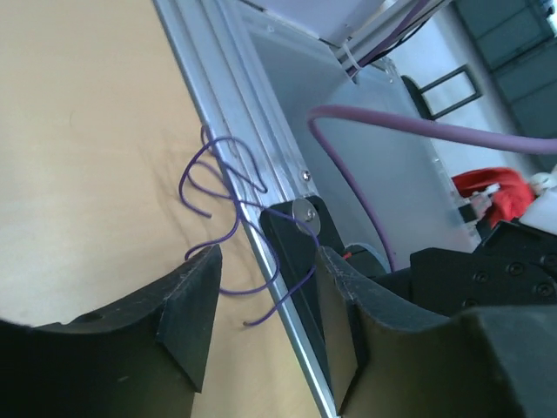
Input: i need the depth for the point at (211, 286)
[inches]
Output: 5.0
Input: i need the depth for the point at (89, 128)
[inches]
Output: 6.1
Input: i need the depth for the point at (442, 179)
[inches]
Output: 26.9
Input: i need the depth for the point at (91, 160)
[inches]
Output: 5.9
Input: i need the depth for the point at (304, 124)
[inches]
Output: 12.5
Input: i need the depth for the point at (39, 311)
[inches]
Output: 4.5
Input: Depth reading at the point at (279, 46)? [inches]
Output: 13.5
